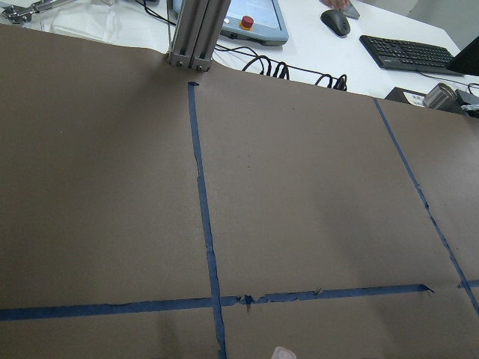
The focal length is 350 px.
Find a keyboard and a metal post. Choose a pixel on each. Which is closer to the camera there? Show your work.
Keyboard: pixel (408, 51), depth ≈ 114.0 cm
Metal post: pixel (193, 33), depth ≈ 51.3 cm
Depths: 51.3 < 114.0
Closer: metal post
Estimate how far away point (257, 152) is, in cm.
51.9
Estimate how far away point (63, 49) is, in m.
0.49
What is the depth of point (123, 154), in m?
0.43
